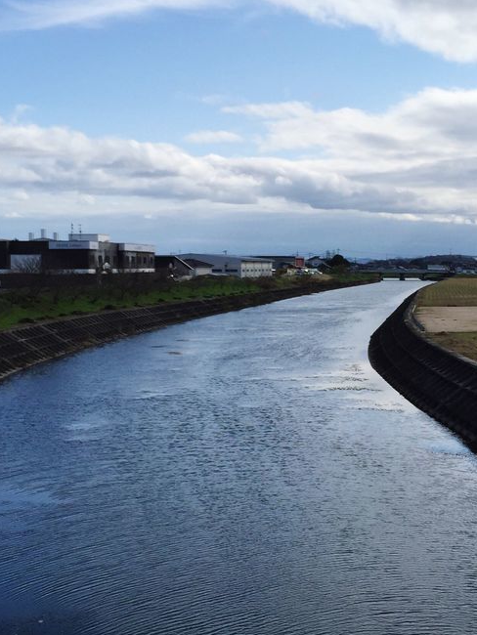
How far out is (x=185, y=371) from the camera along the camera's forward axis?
5290cm

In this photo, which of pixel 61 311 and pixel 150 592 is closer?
pixel 150 592

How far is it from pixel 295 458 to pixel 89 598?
12367 millimetres

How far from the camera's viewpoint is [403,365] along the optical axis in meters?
50.5

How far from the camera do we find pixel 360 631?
15.2m

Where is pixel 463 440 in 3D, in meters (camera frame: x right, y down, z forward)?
(8.01, 4.38, 32.38)

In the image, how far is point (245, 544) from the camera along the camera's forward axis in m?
20.0

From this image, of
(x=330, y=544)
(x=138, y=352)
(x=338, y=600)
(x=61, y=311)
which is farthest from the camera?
(x=61, y=311)

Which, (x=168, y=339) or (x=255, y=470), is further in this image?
(x=168, y=339)

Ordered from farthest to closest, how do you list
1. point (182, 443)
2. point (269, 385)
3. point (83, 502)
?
point (269, 385) → point (182, 443) → point (83, 502)

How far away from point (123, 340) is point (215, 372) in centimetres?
2505

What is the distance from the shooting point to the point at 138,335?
80670mm

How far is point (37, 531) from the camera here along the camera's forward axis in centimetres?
2149

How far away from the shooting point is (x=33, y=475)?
90.5ft

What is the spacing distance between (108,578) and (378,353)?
44653 mm

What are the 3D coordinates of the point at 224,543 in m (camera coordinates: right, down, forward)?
(-0.30, 4.93, 20.15)

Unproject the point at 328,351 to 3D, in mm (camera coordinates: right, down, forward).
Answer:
(6364, 2407, 64835)

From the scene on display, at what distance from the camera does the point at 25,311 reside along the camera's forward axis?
76.0m

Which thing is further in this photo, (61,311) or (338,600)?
(61,311)

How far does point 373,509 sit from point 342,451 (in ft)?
23.2

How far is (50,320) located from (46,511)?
5031cm

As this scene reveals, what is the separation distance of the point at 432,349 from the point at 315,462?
21695mm

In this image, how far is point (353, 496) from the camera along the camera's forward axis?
2377cm
